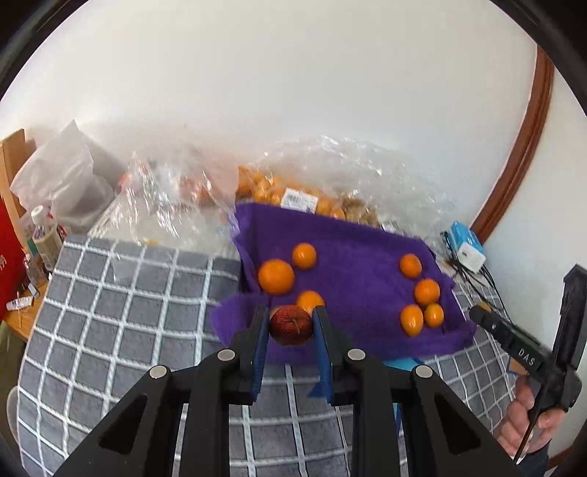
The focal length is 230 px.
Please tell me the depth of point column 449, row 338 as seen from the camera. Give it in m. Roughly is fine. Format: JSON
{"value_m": 0.23}
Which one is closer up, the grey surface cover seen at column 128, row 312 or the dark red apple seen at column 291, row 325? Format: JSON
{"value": "dark red apple"}
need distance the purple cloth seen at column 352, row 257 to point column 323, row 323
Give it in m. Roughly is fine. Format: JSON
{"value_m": 0.25}
